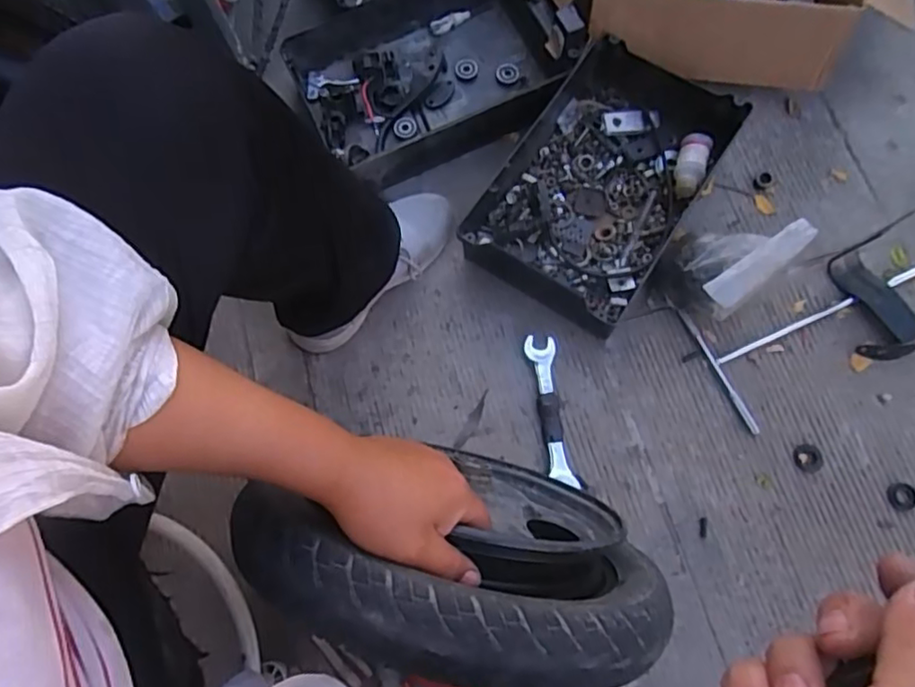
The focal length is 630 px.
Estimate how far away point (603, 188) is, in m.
0.742
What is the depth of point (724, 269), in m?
0.660
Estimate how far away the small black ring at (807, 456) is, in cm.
71.2
